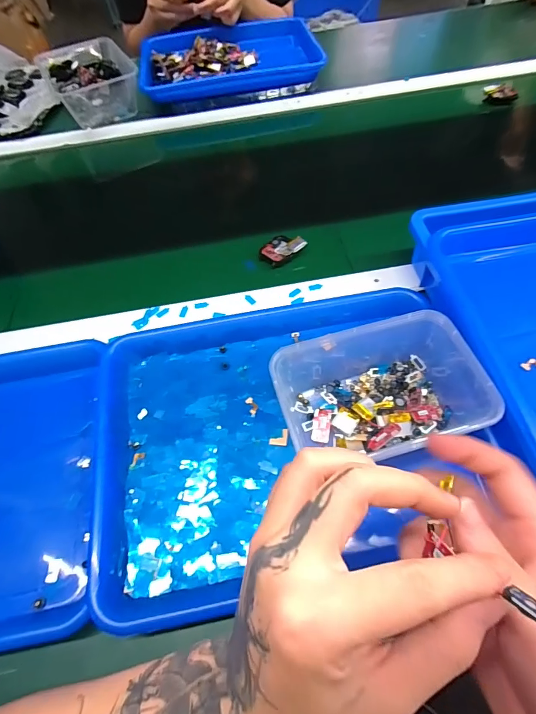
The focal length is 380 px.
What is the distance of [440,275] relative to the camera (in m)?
0.364

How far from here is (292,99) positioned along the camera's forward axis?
2.167 ft

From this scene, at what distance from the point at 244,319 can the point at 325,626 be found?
0.979 ft

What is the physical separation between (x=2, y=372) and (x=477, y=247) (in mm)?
508

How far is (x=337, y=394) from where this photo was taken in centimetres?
35.6

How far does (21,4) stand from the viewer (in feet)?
4.585

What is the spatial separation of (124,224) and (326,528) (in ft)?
3.792

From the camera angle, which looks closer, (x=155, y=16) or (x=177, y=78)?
(x=177, y=78)

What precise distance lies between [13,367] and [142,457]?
0.187 metres

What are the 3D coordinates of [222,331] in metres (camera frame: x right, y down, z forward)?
(-0.047, -0.026, 0.387)

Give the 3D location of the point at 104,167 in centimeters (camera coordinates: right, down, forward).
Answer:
(-31.1, -36.0, 71.6)

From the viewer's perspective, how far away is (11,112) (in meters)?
0.665

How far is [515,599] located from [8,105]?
941 mm

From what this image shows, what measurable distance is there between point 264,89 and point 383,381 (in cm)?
60.3

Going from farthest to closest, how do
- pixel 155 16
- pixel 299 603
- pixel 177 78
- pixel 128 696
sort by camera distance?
pixel 155 16 > pixel 177 78 > pixel 128 696 > pixel 299 603

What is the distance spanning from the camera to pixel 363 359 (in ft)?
1.233

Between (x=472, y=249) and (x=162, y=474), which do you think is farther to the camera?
(x=472, y=249)

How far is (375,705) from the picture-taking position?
0.436ft

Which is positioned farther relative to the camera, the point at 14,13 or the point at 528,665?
the point at 14,13

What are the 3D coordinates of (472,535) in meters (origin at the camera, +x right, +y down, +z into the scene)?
(0.096, 0.084, 0.177)

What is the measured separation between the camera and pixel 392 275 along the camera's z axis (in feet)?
1.437

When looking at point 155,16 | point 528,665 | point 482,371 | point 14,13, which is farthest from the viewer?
point 14,13

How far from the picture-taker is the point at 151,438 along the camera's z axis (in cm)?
34.7
